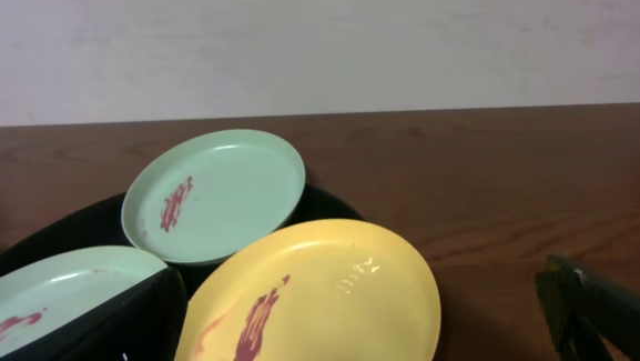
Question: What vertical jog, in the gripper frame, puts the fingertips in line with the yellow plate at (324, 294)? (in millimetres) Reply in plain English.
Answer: From the hand camera's perspective, the yellow plate is offset from the gripper centerline by 135 millimetres down.

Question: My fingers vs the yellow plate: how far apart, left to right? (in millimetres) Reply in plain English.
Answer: Centering the tool tip on the yellow plate calls for a sideways translation of 22 millimetres to the left.

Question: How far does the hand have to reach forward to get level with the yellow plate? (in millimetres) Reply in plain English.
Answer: Moving straight along its axis, the tool tip reaches the level of the yellow plate after 133 millimetres.

